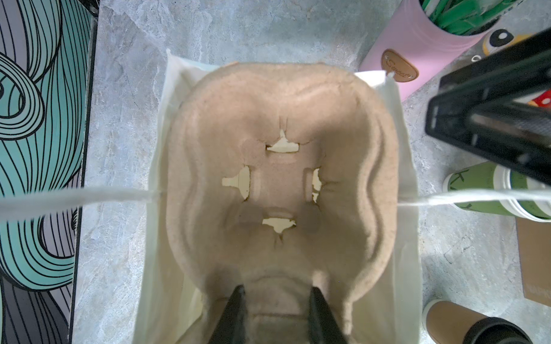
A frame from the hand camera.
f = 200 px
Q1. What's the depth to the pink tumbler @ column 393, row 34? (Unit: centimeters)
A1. 28.2 cm from the camera.

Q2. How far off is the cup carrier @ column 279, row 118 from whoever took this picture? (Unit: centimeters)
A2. The depth is 10.9 cm.

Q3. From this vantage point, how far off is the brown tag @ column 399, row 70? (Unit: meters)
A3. Looks like 0.299 m.

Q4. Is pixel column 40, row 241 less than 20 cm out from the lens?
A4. No.

